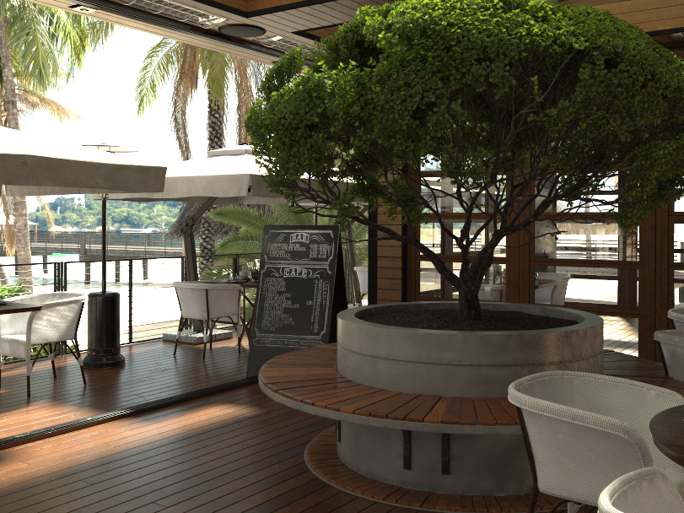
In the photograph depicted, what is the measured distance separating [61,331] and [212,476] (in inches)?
109

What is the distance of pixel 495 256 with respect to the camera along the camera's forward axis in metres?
7.54

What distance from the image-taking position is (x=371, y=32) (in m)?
3.49

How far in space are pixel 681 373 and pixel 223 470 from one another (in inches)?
105

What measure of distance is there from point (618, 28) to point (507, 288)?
14.0ft

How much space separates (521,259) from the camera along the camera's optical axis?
24.1ft

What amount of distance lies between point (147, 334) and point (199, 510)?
66.4ft

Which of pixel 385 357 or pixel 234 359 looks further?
pixel 234 359

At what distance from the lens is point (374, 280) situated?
8.25 meters

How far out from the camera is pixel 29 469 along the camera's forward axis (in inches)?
174

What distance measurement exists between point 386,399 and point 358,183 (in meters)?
2.12

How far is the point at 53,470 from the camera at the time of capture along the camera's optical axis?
173 inches

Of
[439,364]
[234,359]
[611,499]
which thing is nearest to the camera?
[611,499]

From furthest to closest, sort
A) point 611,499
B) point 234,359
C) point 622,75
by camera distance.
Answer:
1. point 234,359
2. point 622,75
3. point 611,499

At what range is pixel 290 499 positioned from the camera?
3888 mm

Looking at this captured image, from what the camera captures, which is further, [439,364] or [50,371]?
[50,371]

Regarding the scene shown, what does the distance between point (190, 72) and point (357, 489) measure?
12.1 metres

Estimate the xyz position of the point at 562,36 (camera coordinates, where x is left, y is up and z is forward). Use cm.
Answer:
(-96, 96, 320)

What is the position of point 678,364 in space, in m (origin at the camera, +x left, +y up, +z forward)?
(-1.91, -0.61, 4.18)

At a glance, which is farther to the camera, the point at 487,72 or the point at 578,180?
the point at 578,180

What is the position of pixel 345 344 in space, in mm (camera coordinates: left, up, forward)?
(-21, -509, 4353)

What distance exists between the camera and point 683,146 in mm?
3514

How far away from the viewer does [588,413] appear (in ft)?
8.49
